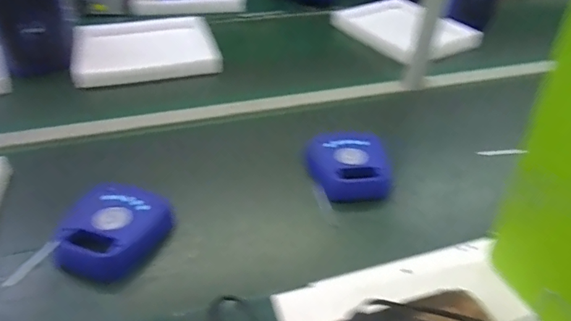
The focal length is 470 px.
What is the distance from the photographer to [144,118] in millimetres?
1086

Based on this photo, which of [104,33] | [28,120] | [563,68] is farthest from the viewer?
[104,33]

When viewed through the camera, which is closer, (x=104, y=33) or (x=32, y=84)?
(x=32, y=84)

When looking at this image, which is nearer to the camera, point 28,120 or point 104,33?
point 28,120

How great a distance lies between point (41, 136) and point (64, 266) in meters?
0.417

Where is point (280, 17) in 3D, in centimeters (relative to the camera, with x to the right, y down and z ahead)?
(-1.7, -45.5, 148.5)

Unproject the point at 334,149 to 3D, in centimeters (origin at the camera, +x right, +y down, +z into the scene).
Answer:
(10.0, -2.2, 95.2)

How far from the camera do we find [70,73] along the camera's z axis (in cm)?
114.9

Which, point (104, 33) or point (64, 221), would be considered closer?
point (64, 221)

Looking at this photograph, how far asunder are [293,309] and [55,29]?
0.907m

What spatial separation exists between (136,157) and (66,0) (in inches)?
29.51

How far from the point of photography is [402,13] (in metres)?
1.491

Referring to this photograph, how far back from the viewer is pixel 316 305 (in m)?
0.708

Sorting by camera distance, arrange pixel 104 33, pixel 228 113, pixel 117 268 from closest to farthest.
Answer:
pixel 117 268
pixel 228 113
pixel 104 33

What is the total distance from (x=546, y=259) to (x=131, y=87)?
0.993 meters

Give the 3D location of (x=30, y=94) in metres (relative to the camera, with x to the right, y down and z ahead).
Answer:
(-0.654, -0.170, 1.198)

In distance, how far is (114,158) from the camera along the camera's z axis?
1.015 m

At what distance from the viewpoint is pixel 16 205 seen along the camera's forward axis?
3.108ft

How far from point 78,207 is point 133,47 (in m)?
0.664

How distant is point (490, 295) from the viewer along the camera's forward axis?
2.303ft

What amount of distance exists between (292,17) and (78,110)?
0.708 m

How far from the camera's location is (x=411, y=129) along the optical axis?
4.113 ft

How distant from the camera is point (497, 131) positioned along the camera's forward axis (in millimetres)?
1278
